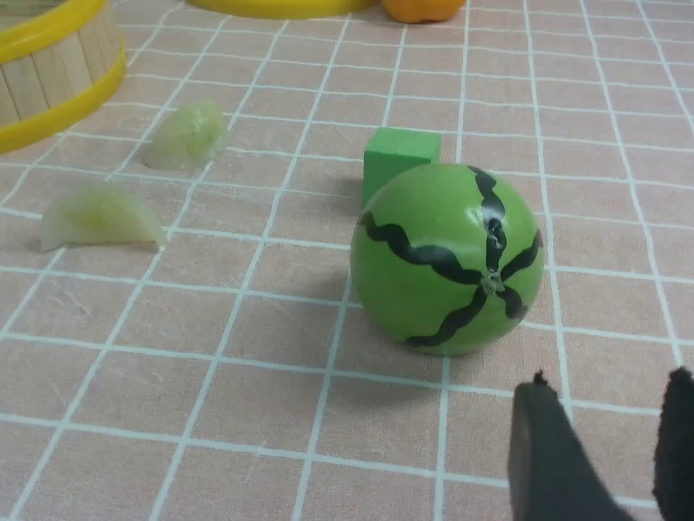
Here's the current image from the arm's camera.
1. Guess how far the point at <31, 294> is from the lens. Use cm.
Close to 31.1 cm.
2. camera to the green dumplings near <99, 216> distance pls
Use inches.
13.0 in, roughly.
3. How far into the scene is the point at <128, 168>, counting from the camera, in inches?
Looks like 15.3 in.
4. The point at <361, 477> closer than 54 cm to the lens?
Yes
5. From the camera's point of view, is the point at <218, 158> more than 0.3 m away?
Yes
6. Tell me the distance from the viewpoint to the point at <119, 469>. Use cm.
The depth is 24.2 cm.
